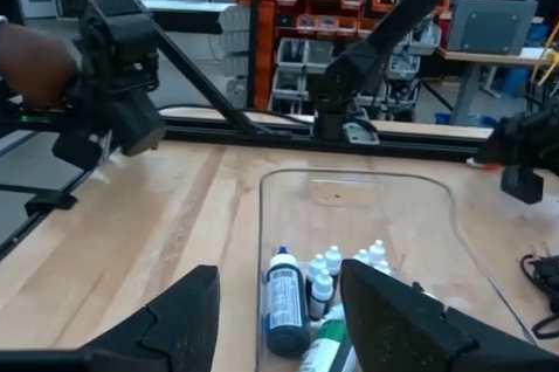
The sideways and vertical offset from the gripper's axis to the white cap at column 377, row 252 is 11.0 cm right and 10.0 cm down.
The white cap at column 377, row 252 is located 26.1 cm from the end effector's fingertips.
